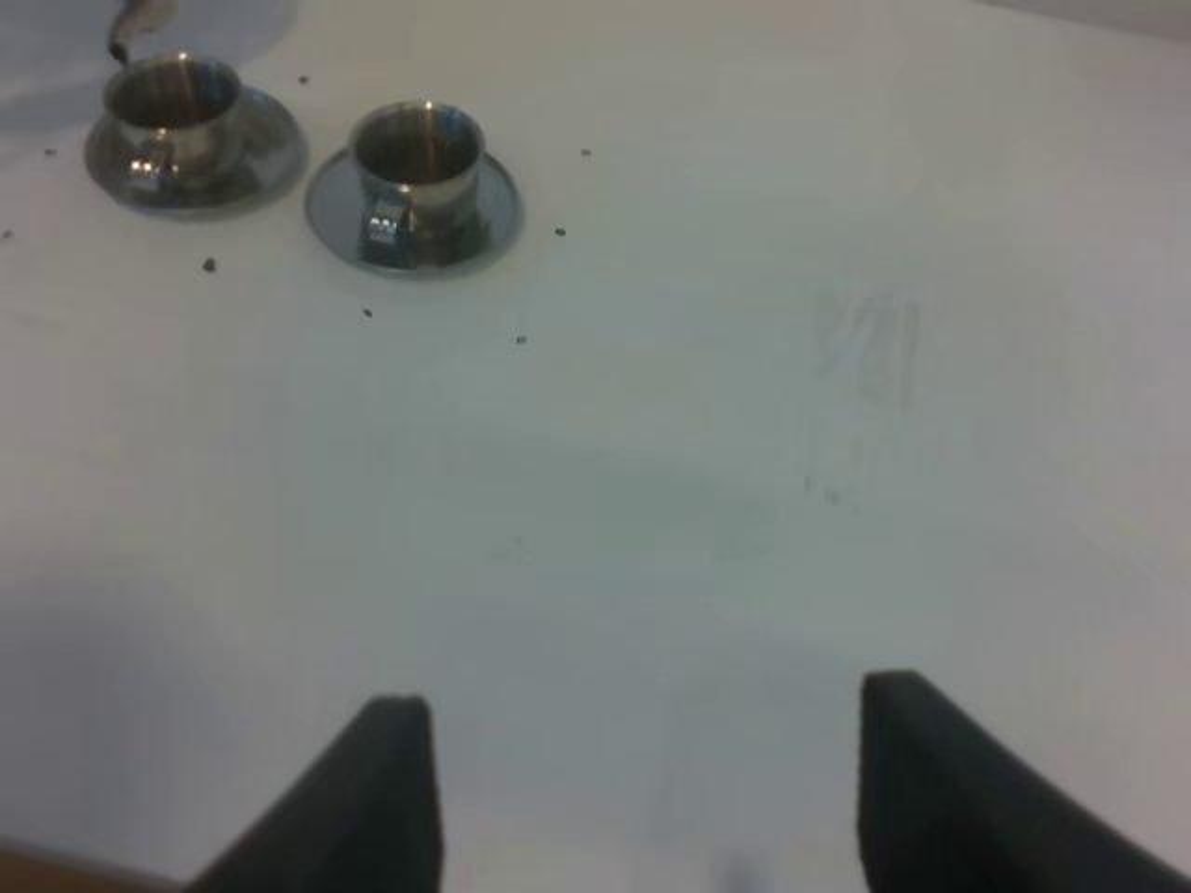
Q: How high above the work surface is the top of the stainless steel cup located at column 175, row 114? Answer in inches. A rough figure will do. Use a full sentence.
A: The top of the stainless steel cup located at column 175, row 114 is 2 inches above the work surface.
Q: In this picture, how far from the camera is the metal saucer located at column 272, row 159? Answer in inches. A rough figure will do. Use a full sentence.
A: Seen from the camera, the metal saucer located at column 272, row 159 lies at a depth of 22 inches.
